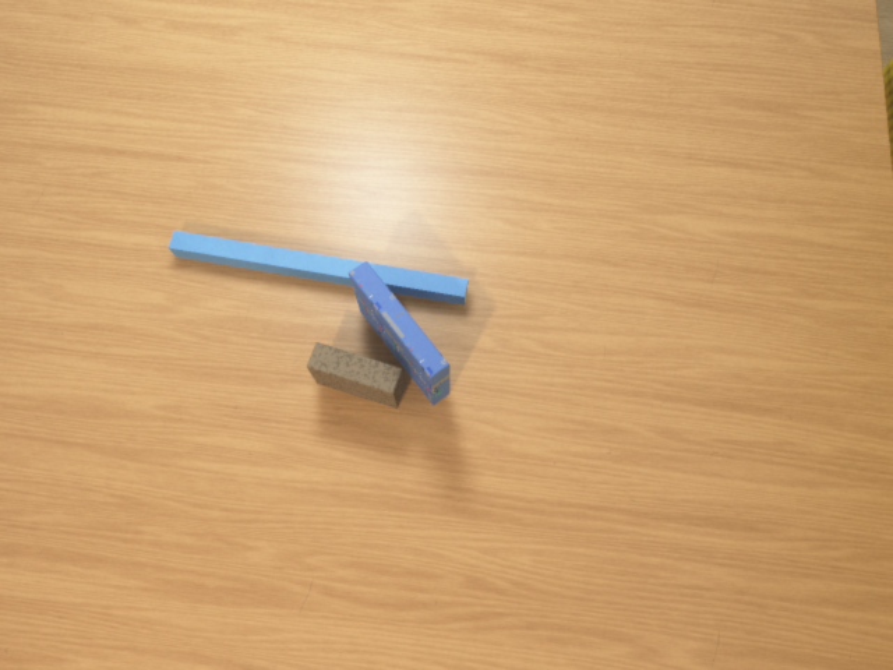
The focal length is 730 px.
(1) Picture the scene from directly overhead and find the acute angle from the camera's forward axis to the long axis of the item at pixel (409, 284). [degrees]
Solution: 79 degrees
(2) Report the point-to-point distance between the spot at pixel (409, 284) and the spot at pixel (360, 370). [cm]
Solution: 10.0 centimeters
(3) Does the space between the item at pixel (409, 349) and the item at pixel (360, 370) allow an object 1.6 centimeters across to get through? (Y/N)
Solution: N
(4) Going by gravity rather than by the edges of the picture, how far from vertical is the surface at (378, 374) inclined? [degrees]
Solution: 90 degrees
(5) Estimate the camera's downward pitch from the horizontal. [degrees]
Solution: 70 degrees
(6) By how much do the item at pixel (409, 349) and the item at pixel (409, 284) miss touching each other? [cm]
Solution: 1.0 centimeters
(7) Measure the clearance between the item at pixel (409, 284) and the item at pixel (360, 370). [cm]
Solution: 7.2 centimeters
